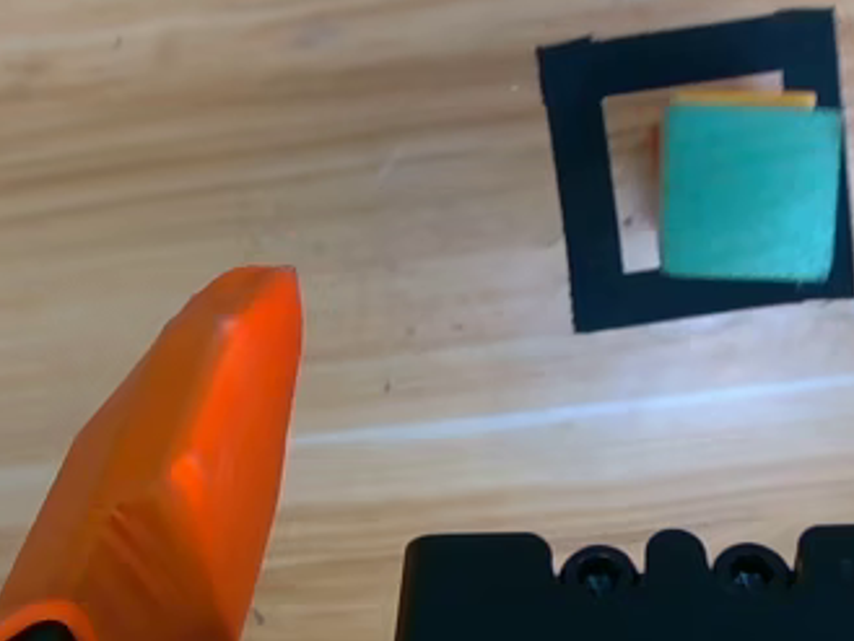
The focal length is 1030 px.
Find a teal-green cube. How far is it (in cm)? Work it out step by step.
Position in the image: (748, 172)
Edges: (746, 280), (754, 106)
Size in pixels = sqrt((754 - 746)^2 + (280 - 106)^2) = 174 px
Physical size: about 4.8 cm
Distance = focal length * physical size / size in pixels = 1030 * 4.8 / 174 = 28.4 cm
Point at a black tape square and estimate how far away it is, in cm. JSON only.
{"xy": [790, 42], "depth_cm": 35.0}
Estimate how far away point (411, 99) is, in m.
0.361
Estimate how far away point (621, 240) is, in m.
0.364
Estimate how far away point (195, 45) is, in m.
0.362
